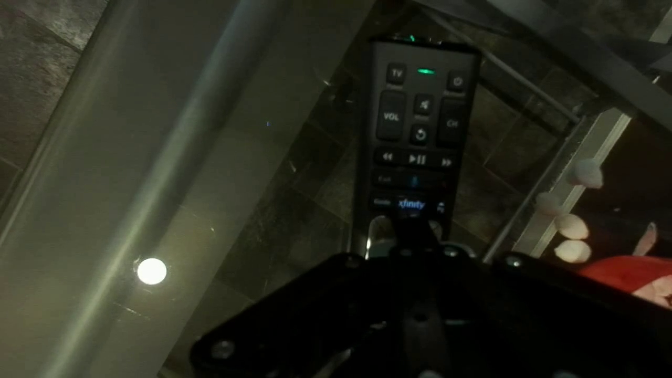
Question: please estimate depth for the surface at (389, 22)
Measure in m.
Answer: 0.195m.

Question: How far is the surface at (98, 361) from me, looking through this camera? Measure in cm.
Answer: 21.7cm.

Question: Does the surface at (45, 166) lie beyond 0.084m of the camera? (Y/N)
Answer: Y.

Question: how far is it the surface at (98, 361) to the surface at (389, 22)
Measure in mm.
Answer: 244mm.

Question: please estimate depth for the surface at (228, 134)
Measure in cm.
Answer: 20.0cm.

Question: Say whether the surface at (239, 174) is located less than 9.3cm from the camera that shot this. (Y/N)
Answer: N.

